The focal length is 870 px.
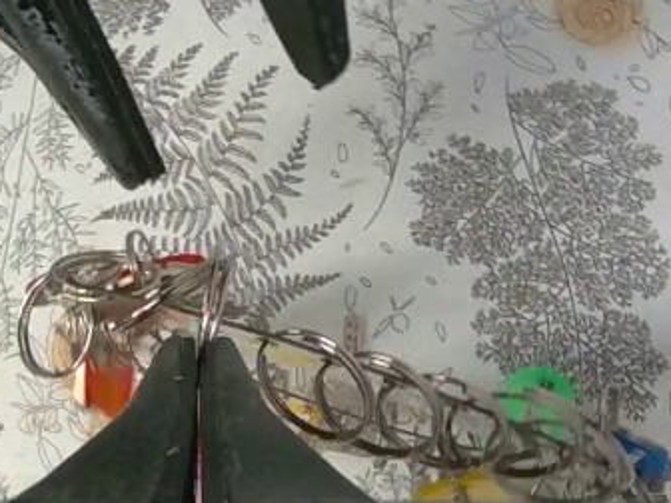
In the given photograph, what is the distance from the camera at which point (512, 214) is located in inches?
13.14

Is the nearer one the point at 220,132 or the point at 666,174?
the point at 666,174

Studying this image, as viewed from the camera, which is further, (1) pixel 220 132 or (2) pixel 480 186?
(1) pixel 220 132

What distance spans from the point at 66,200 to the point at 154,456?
0.30 metres

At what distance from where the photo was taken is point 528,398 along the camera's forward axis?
30.7 cm

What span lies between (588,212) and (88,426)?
208 mm

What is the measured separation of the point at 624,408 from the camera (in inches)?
12.17

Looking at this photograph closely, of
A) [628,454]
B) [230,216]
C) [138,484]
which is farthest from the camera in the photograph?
[230,216]

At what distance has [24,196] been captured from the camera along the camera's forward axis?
0.37 meters

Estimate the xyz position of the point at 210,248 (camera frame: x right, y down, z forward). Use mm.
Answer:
(-52, -1, 351)

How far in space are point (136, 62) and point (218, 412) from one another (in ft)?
1.00

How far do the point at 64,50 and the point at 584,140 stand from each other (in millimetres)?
256

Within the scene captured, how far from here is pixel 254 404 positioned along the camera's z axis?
108 mm

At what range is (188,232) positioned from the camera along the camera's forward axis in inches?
13.96

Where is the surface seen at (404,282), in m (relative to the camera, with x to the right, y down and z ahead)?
(0.025, 0.012, 0.334)

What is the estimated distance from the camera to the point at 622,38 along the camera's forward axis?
13.58 inches

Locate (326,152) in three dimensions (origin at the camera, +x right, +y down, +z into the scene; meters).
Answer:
(-0.005, -0.040, 0.354)

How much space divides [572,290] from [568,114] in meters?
0.07

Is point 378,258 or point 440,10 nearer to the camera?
point 378,258

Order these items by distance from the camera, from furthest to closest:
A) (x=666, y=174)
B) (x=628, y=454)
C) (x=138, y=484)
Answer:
(x=666, y=174), (x=628, y=454), (x=138, y=484)

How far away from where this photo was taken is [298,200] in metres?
0.35

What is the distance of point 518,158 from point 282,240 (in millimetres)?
95

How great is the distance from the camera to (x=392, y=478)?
313 mm
